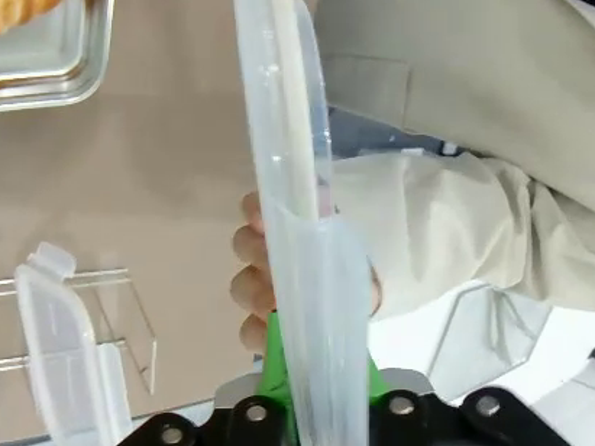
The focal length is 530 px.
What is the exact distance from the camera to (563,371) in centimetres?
144.4

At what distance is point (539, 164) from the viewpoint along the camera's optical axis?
38.9 cm

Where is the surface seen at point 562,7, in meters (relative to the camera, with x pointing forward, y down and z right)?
(0.322, -0.156, 0.187)

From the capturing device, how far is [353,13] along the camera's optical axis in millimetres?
457

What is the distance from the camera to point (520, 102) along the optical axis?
1.239 ft

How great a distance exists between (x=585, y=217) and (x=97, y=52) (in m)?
0.403

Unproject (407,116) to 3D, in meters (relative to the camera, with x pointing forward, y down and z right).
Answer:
(0.473, -0.099, 0.101)

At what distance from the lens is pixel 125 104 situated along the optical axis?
1.319ft

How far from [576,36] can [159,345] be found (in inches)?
18.78

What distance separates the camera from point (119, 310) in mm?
483

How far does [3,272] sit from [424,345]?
0.658 m

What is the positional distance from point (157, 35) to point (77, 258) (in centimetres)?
20.4

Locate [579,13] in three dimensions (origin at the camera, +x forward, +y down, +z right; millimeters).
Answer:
(305, -145, 191)

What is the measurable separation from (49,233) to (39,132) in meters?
0.090

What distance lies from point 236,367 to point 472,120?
1.246 feet

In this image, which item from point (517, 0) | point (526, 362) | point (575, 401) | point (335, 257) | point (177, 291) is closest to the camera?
point (335, 257)

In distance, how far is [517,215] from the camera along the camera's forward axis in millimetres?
403

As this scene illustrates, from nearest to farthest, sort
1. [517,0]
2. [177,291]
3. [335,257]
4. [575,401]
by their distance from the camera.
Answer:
[335,257] → [517,0] → [177,291] → [575,401]

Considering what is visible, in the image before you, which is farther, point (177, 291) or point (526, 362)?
point (526, 362)

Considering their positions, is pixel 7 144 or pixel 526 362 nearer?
pixel 7 144

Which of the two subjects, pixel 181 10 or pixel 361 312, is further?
pixel 181 10

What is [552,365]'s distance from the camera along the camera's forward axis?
53.17 inches

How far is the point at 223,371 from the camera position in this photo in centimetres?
59.2
